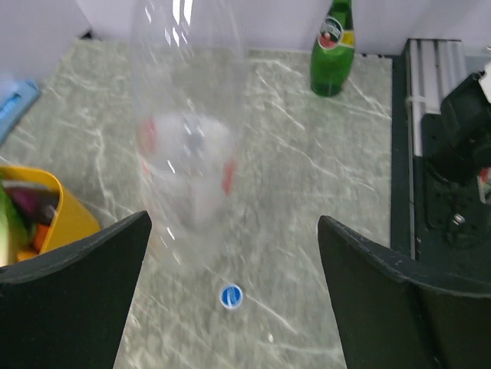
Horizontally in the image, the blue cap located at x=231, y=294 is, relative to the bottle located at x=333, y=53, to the left.
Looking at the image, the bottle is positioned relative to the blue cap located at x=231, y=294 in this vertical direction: up.
